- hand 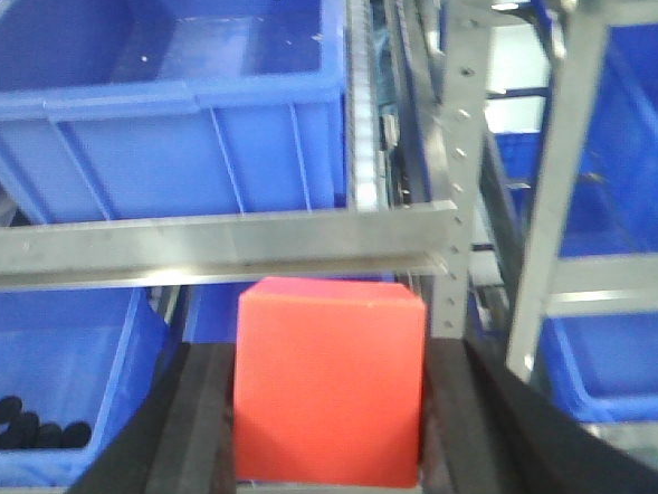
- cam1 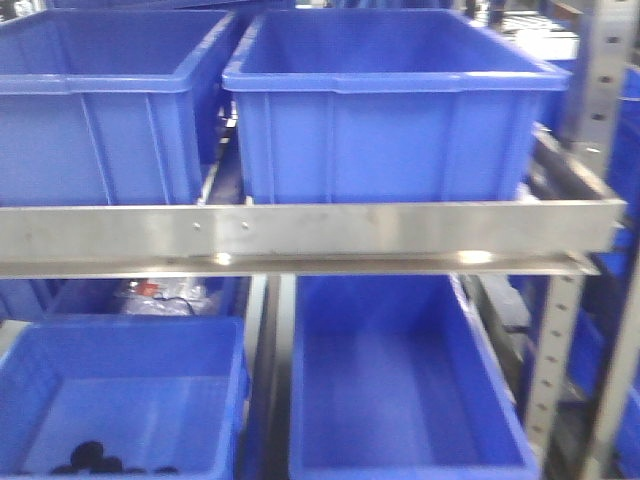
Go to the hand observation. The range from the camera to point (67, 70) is 0.660m.
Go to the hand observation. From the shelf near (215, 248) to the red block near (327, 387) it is 0.496m.
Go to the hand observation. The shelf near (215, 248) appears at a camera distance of 0.582m.
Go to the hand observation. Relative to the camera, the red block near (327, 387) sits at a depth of 0.102m.
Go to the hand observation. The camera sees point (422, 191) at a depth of 0.623m.
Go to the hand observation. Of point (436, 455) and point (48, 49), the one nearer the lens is point (436, 455).
